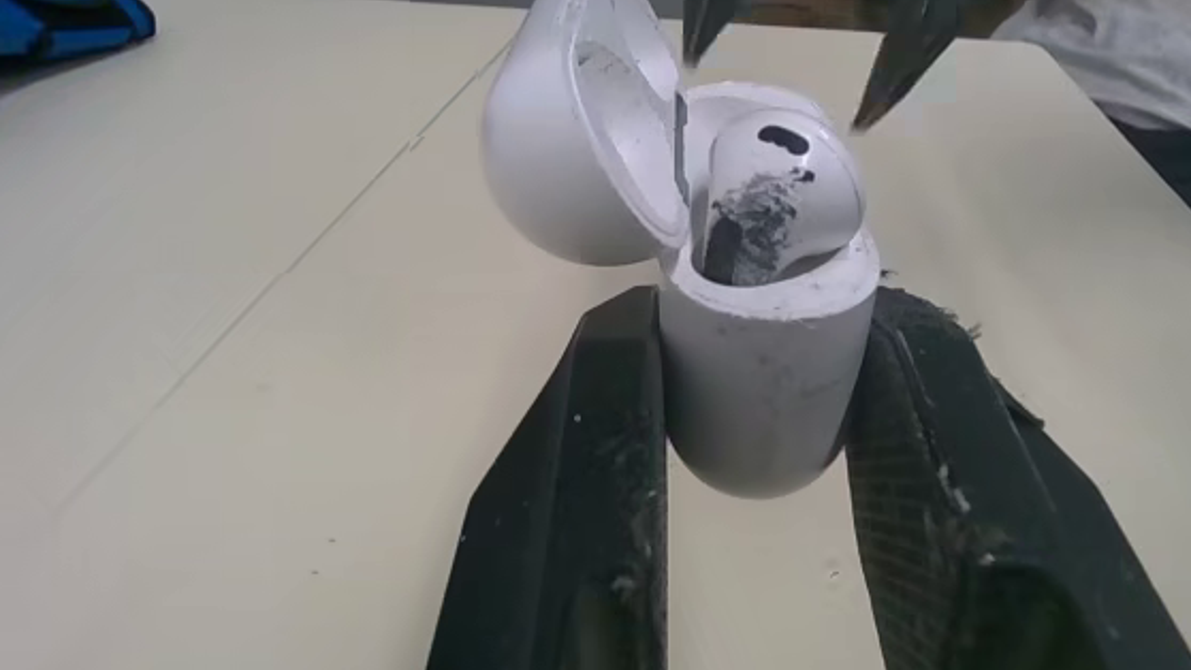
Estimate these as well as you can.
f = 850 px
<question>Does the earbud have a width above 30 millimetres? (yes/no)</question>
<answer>No.</answer>
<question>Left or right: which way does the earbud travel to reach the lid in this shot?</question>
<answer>Left.</answer>
